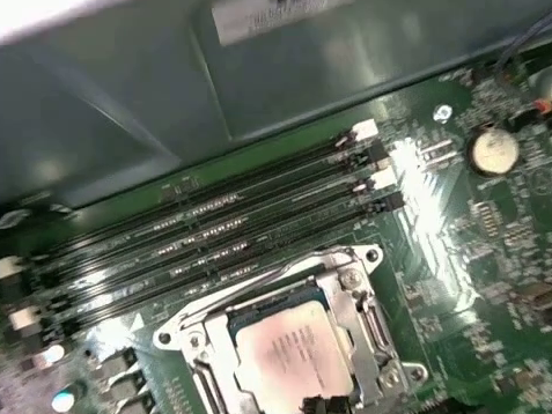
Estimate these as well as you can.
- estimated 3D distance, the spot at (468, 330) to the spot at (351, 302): 6 cm
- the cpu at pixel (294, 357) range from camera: 18 cm
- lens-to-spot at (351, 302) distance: 19 cm
